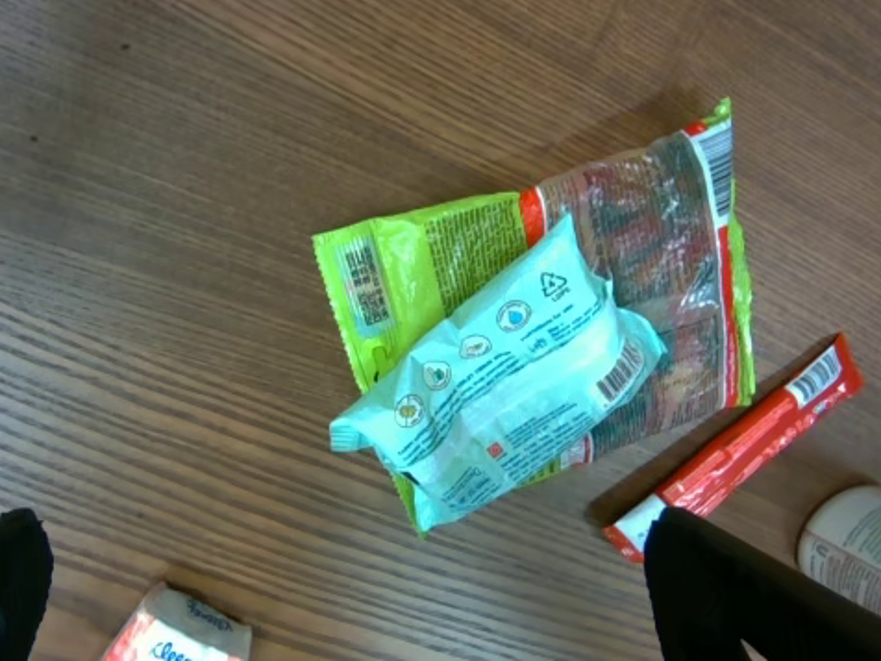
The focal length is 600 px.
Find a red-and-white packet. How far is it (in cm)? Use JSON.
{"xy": [828, 382], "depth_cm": 29.5}
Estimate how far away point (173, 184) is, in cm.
22.4
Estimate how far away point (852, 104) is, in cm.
26.5
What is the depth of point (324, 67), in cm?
22.2
